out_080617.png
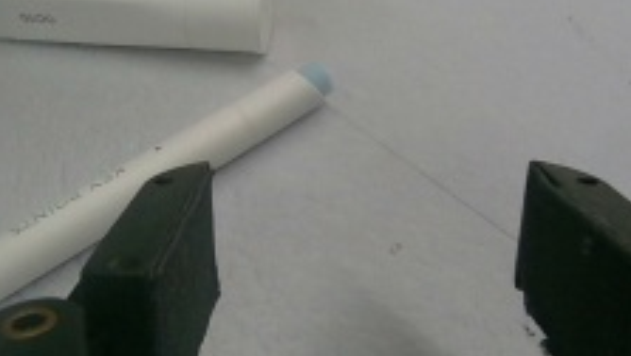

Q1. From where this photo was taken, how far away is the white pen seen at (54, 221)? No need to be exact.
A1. 5 inches

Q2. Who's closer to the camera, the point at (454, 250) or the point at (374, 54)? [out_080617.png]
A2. the point at (454, 250)

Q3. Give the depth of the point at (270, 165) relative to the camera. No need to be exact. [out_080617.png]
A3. 6 inches

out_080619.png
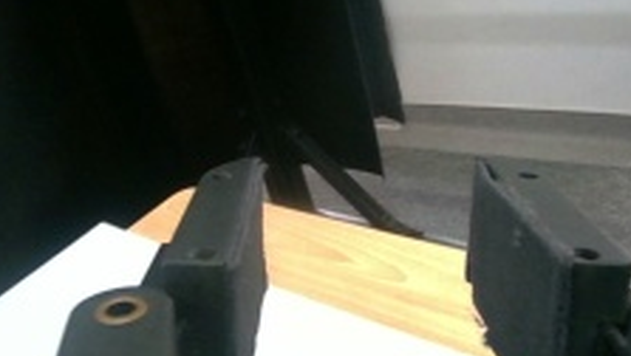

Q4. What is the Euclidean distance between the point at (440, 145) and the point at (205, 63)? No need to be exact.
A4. 29 inches

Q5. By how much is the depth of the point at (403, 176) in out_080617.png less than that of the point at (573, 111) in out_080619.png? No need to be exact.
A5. 58 inches

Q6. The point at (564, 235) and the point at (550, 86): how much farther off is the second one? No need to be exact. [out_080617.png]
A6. 4 inches

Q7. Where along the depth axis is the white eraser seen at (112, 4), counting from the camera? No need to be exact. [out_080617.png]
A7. 7 inches

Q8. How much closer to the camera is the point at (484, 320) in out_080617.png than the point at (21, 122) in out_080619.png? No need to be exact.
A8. 39 inches

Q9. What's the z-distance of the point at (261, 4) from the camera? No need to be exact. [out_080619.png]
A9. 56 inches

